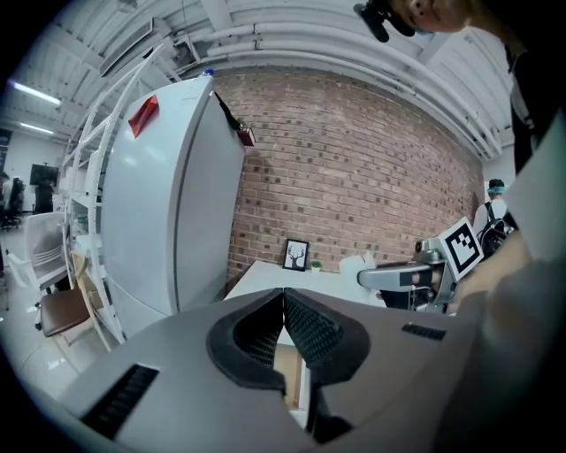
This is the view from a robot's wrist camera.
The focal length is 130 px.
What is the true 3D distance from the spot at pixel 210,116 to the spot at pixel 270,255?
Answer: Looks like 83.5 centimetres.
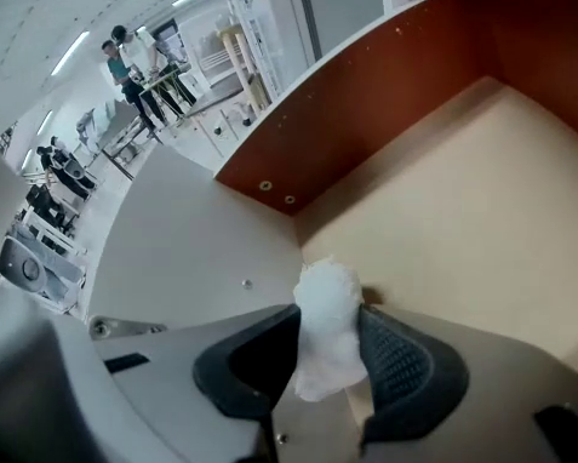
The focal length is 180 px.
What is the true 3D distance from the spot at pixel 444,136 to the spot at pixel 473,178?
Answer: Looks like 4.7 centimetres.
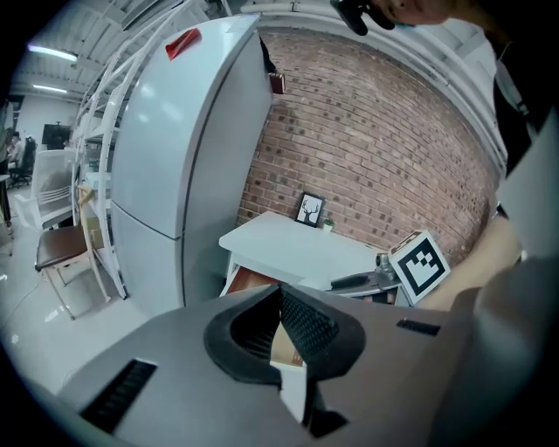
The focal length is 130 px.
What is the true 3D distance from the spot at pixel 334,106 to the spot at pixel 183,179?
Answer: Looks like 100.9 centimetres.
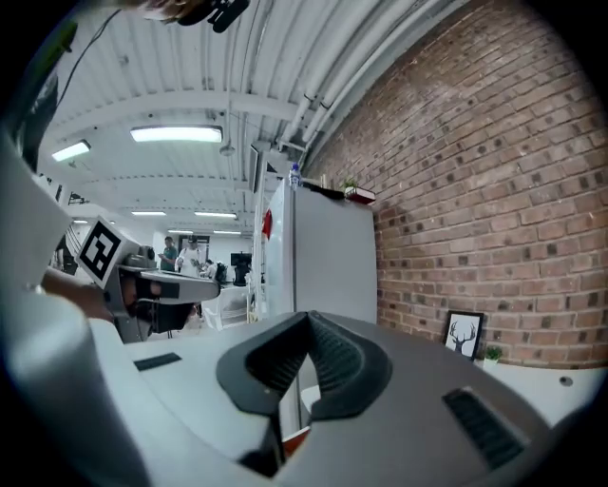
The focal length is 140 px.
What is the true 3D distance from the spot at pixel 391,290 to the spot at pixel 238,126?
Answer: Looks like 241.0 centimetres.
